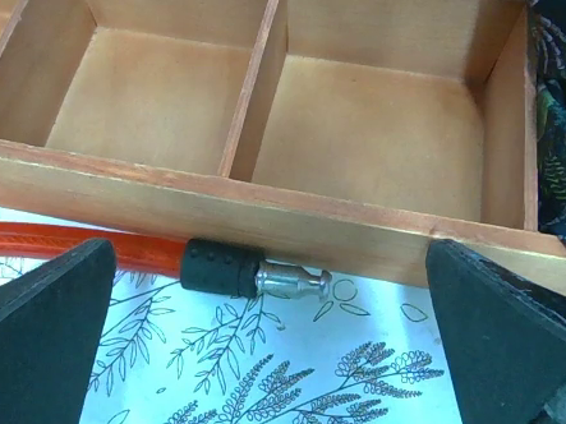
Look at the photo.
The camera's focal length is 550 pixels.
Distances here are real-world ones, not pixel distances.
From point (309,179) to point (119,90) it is 9 cm.
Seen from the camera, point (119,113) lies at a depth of 22 cm.
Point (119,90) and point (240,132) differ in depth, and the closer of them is point (240,132).
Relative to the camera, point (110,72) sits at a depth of 22 cm.
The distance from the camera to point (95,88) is 22 cm.
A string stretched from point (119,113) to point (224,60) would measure 5 cm.
